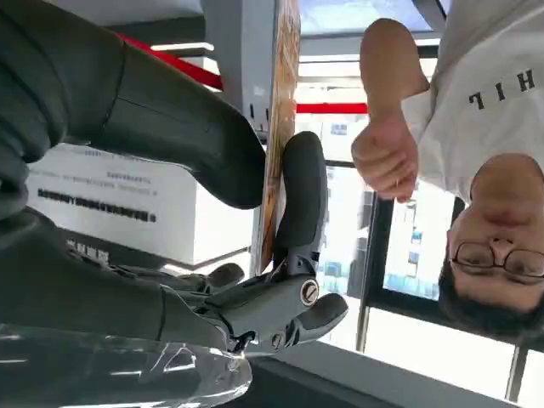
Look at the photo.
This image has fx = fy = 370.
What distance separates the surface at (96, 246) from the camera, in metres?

3.524

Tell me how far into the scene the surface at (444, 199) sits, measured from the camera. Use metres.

3.057

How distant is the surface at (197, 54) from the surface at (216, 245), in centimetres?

163.1

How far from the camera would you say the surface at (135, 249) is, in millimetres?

3337

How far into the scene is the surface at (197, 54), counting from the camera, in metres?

3.026

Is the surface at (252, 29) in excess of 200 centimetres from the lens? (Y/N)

N

